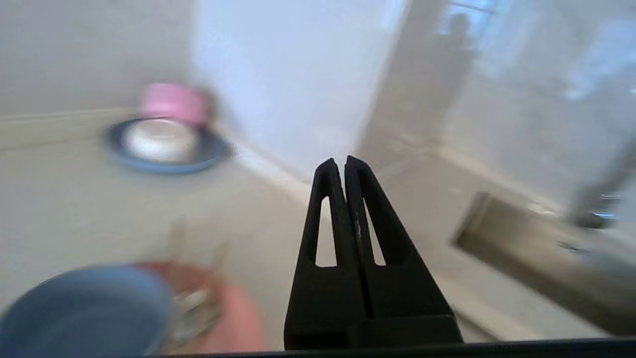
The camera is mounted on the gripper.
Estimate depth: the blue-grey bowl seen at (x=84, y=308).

0.288 meters

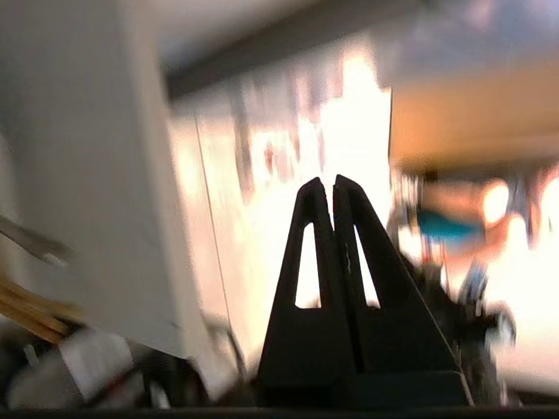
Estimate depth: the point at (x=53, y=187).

0.303 meters

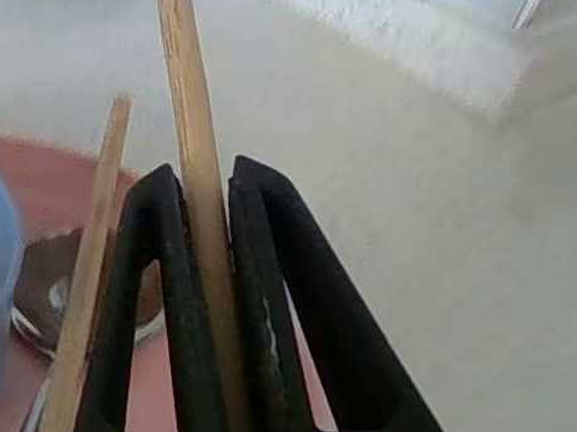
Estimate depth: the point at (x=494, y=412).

0.258 meters

